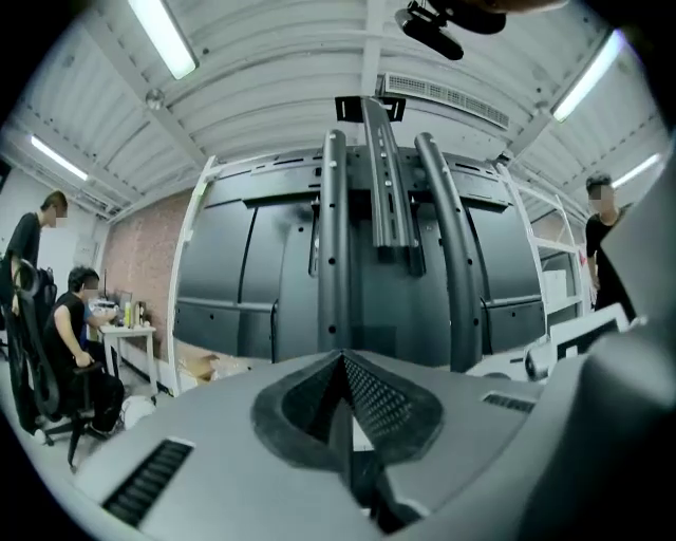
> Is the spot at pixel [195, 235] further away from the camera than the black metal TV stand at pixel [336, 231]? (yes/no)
Yes.
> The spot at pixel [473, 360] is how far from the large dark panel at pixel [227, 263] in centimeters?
56.2 centimetres.
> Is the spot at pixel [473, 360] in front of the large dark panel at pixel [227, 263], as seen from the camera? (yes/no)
Yes.
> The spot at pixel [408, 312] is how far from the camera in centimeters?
28.1 centimetres.
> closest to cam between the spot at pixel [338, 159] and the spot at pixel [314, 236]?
The spot at pixel [338, 159].
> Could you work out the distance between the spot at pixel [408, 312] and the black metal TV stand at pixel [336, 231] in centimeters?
19.6 centimetres.
